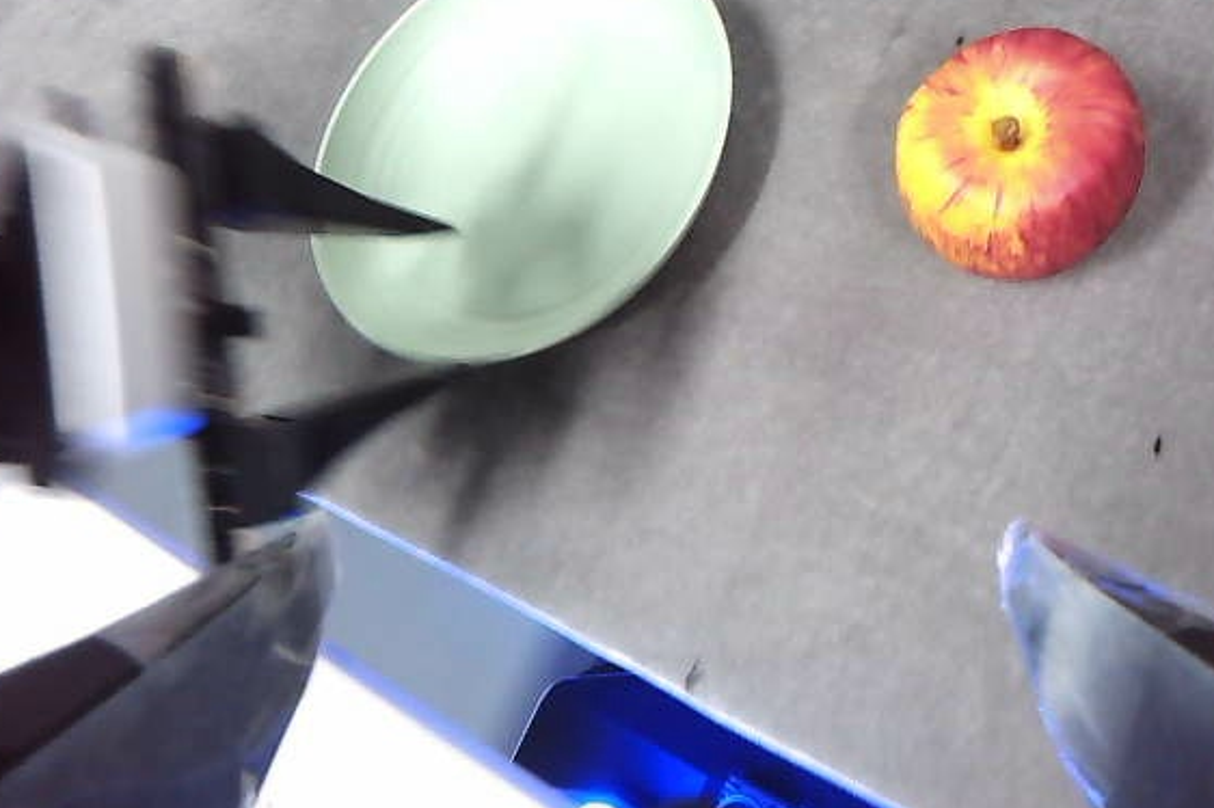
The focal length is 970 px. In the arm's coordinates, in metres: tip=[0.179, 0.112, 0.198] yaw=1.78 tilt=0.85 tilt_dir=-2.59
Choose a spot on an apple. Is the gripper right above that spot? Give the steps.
Apple: pixel (1022, 152)
Going straight down, the gripper lands at: (893, 690)
Offset right in the picture ~ 0.058 m
Offset up in the picture ~ 0.138 m
Picture right, in the arm's axes = (cos(yaw), sin(yaw)) = (cos(1.78), sin(1.78)) = (-0.208, 0.978)
Picture up, in the arm's axes = (-sin(yaw), cos(yaw)) = (-0.978, -0.208)
Move = offset right * picture right + offset up * picture up = 0.058 * (-0.208, 0.978) + 0.138 * (-0.978, -0.208) = (-0.147, 0.028) m
Target = tip + move = (0.179, 0.112) + (-0.147, 0.028) = (0.032, 0.140) m
Length of the move = sqrt((-0.147)**2 + 0.028**2) = 0.150 m
Lined up (within 0.02 m)? 0.150 >= 0.02, so no
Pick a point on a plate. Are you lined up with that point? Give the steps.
Plate: pixel (551, 126)
Going straight down, the gripper lands at: (893, 690)
Offset right in the picture ~ -0.129 m
Offset up in the picture ~ 0.240 m
Picture right, in the arm's axes = (cos(yaw), sin(yaw)) = (cos(1.78), sin(1.78)) = (-0.208, 0.978)
Picture up, in the arm's axes = (-sin(yaw), cos(yaw)) = (-0.978, -0.208)
Move = offset right * picture right + offset up * picture up = -0.129 * (-0.208, 0.978) + 0.240 * (-0.978, -0.208) = (-0.208, -0.176) m
Target = tip + move = (0.179, 0.112) + (-0.208, -0.176) = (-0.029, -0.064) m
Length of the move = sqrt((-0.208)**2 + (-0.176)**2) = 0.272 m
Lined up (within 0.02 m)? 0.272 >= 0.02, so no
